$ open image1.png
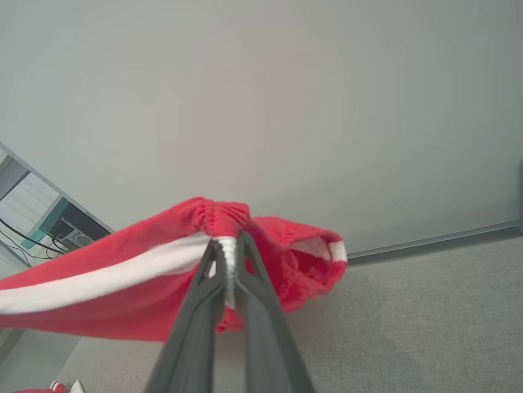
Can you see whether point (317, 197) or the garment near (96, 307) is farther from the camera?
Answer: point (317, 197)
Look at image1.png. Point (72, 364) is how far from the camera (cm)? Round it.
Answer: approximately 48 centimetres
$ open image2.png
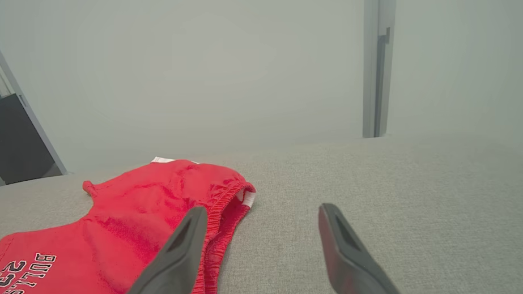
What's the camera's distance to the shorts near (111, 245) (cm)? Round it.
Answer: approximately 28 centimetres
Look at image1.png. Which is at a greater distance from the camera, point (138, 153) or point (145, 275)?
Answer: point (138, 153)
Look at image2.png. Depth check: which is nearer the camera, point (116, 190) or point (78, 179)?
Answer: point (116, 190)
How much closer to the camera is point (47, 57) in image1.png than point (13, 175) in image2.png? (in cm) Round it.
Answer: 72 centimetres
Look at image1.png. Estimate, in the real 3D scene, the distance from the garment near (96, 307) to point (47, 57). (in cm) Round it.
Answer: approximately 46 centimetres
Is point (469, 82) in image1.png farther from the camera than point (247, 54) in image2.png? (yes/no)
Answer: no
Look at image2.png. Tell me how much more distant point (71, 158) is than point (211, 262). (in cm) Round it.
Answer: approximately 59 centimetres
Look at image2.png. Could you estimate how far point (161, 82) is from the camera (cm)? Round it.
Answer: approximately 72 centimetres
